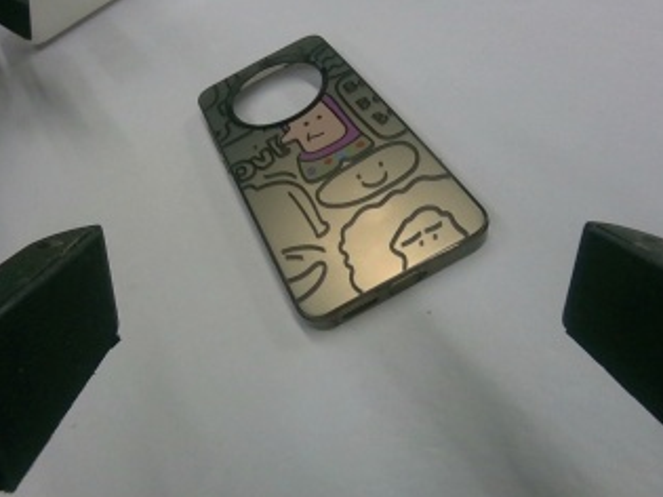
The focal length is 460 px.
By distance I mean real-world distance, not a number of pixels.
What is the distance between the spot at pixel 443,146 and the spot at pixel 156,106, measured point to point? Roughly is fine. In the real scene, the spot at pixel 443,146 and the spot at pixel 156,106 are separated by 7 inches, point to point.
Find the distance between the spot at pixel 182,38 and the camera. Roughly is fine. Relative to the camera, the spot at pixel 182,38 sits at a depth of 12 inches.
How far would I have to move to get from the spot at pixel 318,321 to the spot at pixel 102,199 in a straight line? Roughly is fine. The 3D distance between the spot at pixel 318,321 and the spot at pixel 102,199 comes to 6 inches.
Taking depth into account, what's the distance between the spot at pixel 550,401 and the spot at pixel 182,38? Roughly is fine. Measured in 3D, the distance from the spot at pixel 550,401 to the spot at pixel 182,38 is 12 inches.
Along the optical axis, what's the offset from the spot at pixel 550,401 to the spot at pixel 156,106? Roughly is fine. How much farther the spot at pixel 156,106 is than the spot at pixel 550,401 from the camera: 5 inches.
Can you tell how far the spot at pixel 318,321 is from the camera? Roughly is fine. Looking through the camera, the spot at pixel 318,321 is about 6 inches away.
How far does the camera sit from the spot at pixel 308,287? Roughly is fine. The camera sees the spot at pixel 308,287 at a depth of 7 inches.
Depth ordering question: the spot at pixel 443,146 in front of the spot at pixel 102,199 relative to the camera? Yes.
